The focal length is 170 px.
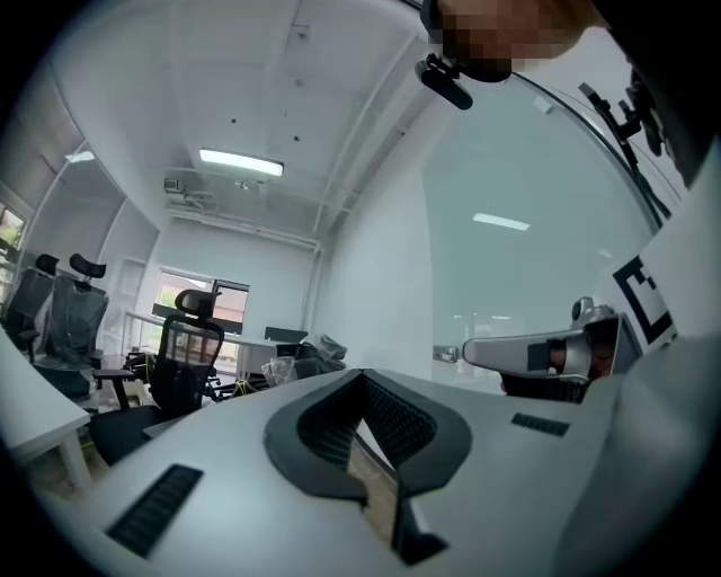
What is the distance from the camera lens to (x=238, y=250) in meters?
3.19

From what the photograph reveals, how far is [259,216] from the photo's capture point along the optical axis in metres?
3.41

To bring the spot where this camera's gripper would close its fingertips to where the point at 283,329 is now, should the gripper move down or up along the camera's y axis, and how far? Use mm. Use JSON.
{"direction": "down", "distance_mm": 755}

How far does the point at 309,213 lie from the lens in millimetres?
3817

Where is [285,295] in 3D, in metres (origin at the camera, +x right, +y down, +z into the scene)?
(-1.627, 0.153, 3.450)

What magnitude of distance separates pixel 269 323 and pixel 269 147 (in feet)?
10.73

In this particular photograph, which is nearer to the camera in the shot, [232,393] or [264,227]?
[232,393]

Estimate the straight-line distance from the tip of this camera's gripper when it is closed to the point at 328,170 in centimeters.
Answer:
334.8

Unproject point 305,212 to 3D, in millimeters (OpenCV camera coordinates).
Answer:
(-1345, -1832, 3781)

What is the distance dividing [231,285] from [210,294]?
2.97 metres

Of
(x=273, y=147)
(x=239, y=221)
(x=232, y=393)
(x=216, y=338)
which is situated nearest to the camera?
(x=216, y=338)

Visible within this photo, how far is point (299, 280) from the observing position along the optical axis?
363.3cm

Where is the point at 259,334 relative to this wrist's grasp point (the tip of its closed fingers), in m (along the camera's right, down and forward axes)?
(-2.055, 0.859, 2.949)

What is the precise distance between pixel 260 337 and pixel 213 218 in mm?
2689

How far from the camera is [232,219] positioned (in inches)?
114.63

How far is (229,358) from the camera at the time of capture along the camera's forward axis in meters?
2.79

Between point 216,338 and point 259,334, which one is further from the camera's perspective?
point 259,334

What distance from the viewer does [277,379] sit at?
4.813 feet

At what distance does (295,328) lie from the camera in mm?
3385

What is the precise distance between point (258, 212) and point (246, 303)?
82.35 inches

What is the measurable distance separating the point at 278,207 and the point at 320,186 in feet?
4.18

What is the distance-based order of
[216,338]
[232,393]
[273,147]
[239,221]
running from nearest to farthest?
1. [216,338]
2. [232,393]
3. [273,147]
4. [239,221]

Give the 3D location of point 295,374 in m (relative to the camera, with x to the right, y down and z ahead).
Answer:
(-0.655, 0.853, 1.521)

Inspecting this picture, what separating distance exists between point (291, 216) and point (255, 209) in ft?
2.88

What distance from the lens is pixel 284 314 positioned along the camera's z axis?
11.006 feet

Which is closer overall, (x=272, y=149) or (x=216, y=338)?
(x=216, y=338)
